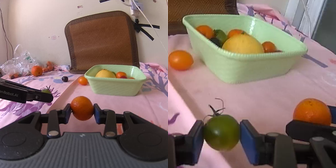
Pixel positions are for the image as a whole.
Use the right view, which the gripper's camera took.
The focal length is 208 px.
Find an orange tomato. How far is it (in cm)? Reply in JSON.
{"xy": [181, 60], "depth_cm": 28.6}
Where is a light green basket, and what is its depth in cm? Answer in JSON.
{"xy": [264, 64], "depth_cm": 28.2}
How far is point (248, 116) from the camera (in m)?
0.24
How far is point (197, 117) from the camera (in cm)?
22.3
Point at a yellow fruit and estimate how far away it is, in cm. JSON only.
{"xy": [242, 44], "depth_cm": 27.7}
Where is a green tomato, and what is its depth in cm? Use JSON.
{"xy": [220, 132], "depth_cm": 14.3}
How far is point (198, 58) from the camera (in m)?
0.33
